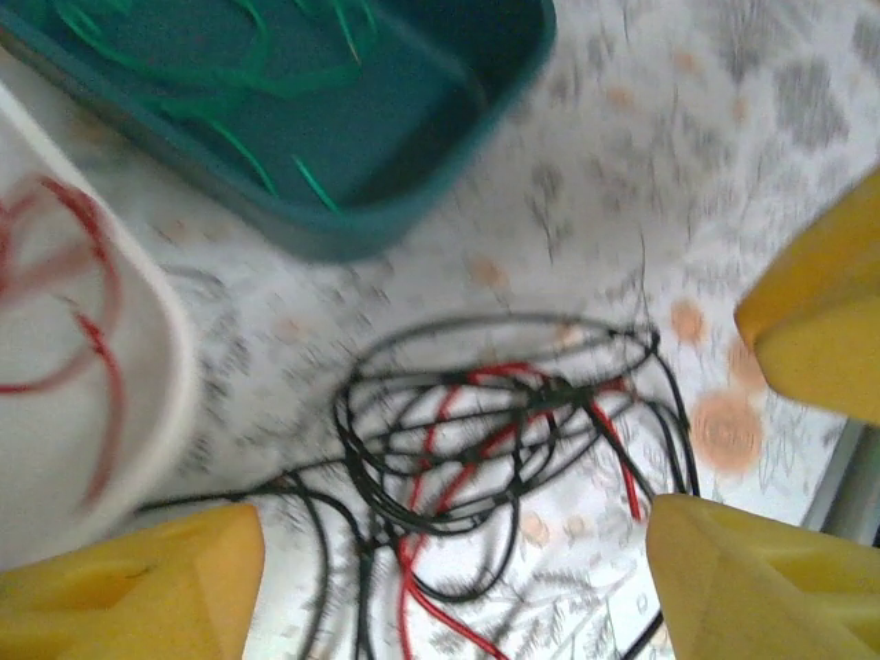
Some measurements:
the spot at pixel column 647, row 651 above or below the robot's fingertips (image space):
below
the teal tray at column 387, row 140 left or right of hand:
left
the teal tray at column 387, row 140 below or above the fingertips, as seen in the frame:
above
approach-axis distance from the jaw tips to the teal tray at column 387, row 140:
206 millimeters
